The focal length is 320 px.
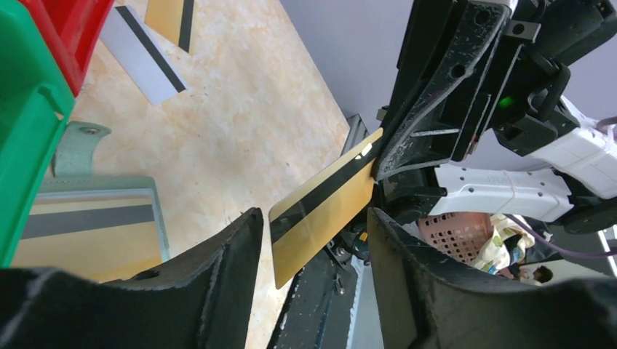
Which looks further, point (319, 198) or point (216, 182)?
point (216, 182)

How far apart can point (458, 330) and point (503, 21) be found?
7.50 inches

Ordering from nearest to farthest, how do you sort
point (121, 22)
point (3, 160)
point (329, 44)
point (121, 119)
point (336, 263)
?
point (3, 160) → point (121, 119) → point (121, 22) → point (336, 263) → point (329, 44)

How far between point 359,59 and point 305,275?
1.594 feet

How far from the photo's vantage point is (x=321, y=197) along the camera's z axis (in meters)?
0.146

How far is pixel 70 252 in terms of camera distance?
18.8 cm

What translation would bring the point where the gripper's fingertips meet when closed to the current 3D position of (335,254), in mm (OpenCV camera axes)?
(31, 92, 289)

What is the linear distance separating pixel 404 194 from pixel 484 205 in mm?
120

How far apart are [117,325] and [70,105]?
7.29 inches

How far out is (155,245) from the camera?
23.3 cm

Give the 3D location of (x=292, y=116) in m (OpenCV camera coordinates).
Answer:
(-0.032, -0.089, 0.482)

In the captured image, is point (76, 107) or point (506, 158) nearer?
point (76, 107)

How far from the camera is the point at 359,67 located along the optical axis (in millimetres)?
684

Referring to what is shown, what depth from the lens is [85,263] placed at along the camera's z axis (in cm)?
19.2

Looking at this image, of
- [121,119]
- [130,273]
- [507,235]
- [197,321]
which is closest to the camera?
[197,321]

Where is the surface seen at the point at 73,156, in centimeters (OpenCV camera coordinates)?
(-15.8, -1.2, 20.4)

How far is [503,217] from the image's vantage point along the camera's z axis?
0.792m

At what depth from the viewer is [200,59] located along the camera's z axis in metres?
0.344

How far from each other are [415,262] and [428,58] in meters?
0.152

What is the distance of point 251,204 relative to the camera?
1.113ft

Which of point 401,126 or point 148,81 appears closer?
point 401,126

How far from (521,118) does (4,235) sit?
1.179ft

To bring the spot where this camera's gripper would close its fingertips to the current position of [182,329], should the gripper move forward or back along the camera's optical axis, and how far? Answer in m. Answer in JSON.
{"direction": "back", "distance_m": 0.089}

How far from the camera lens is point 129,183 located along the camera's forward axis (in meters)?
0.233

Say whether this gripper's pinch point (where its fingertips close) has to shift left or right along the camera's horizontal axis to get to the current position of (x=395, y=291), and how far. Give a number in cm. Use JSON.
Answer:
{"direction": "right", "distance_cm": 2.6}

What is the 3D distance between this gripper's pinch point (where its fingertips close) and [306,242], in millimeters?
14

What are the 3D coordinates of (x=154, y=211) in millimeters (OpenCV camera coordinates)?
(-123, 29, 242)
